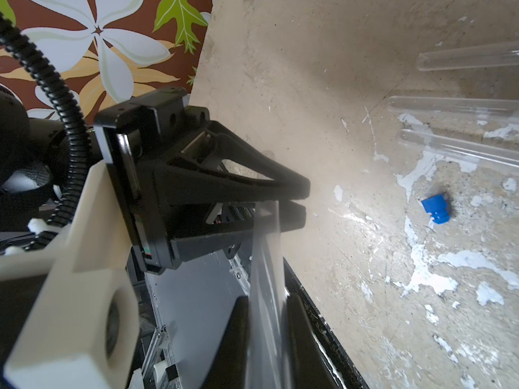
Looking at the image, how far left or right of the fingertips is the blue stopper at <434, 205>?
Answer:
right: 137 mm
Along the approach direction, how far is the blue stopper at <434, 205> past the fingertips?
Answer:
~102 mm
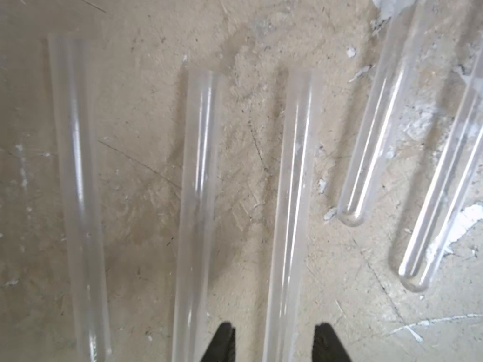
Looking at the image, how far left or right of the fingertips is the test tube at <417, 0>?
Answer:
right: 61 mm
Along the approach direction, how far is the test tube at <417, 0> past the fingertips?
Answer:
~88 mm
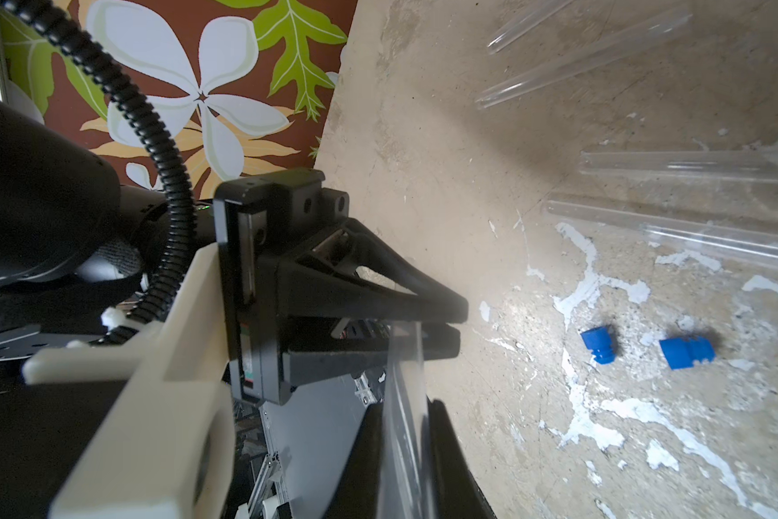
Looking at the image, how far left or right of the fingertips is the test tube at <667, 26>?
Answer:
right: 161 mm
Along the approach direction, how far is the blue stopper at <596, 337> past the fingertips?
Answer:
~91 mm
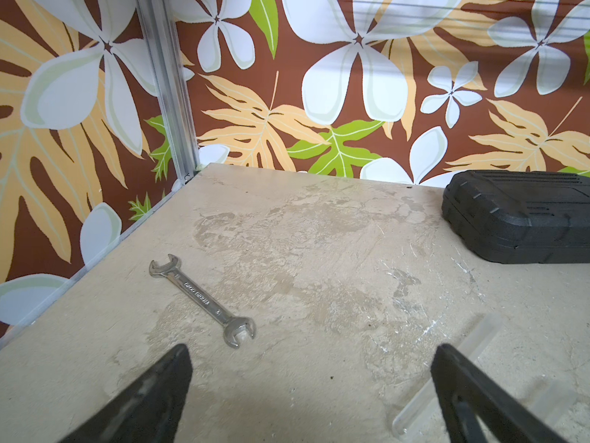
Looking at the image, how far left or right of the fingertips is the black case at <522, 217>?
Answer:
right: 242 mm
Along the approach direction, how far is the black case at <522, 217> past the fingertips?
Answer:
~194 mm
